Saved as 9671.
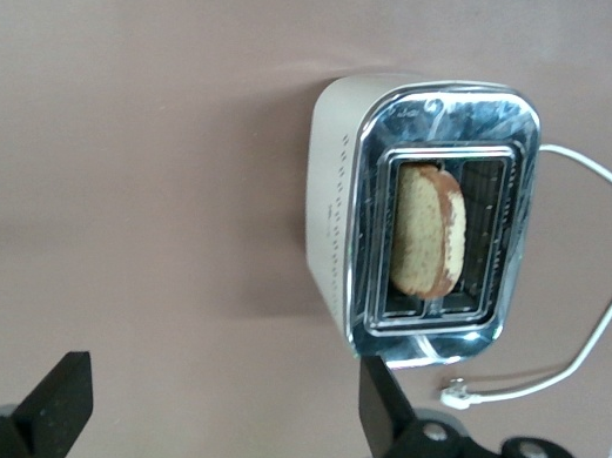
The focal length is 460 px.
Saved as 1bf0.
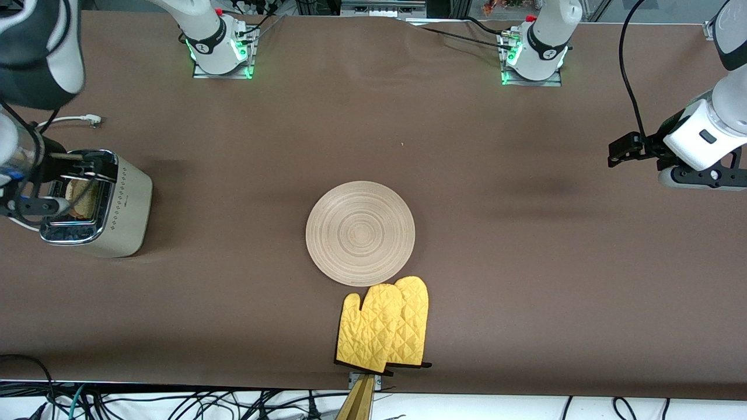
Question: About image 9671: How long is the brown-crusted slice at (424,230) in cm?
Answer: 10.6

